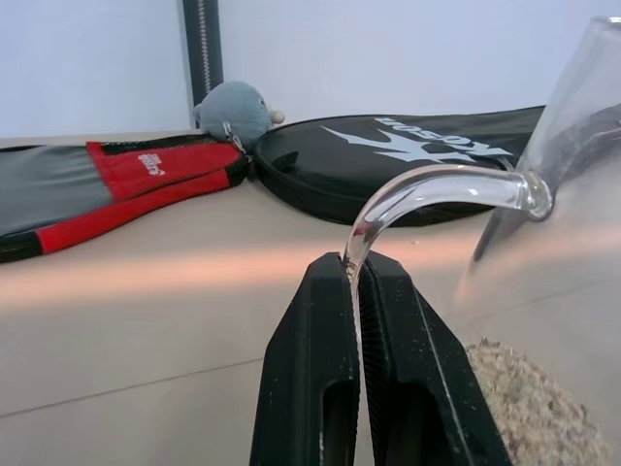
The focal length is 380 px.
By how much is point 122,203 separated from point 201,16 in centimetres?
47.1

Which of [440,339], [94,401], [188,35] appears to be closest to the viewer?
[440,339]

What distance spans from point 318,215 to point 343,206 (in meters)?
0.021

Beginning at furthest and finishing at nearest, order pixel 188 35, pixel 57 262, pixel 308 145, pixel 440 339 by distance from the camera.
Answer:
pixel 188 35 → pixel 308 145 → pixel 57 262 → pixel 440 339

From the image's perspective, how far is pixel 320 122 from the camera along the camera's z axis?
44.4cm

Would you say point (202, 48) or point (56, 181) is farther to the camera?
point (202, 48)

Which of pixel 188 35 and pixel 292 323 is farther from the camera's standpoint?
pixel 188 35

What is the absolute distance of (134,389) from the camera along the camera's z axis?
0.525ft

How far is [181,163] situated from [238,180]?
0.049m

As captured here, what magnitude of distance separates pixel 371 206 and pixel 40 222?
24.4 centimetres

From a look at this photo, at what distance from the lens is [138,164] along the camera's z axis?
32.0 centimetres

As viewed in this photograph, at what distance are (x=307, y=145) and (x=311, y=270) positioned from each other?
1.005ft

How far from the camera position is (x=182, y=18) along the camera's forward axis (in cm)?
62.3

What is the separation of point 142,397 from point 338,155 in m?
0.251

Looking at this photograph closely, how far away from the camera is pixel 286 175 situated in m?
0.307

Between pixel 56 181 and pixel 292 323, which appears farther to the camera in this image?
pixel 56 181

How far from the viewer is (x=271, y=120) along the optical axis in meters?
0.405

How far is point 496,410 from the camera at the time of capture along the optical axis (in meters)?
0.130

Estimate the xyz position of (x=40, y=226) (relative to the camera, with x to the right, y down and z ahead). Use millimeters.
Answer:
(-171, -5, 238)

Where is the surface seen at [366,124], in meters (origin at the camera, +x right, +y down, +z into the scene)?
(0.063, -0.128, 0.447)

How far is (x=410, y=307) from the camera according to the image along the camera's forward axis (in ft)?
0.224

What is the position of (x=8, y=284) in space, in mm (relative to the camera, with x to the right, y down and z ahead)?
(-173, 29, 215)

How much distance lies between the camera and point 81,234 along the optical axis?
0.251 meters
